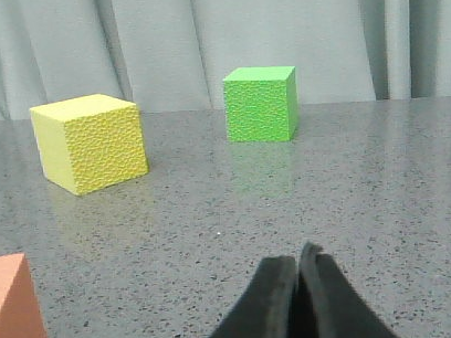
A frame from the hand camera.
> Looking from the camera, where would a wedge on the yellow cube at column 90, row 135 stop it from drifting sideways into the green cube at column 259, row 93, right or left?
right
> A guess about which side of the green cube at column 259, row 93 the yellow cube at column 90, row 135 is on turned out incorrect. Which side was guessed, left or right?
right
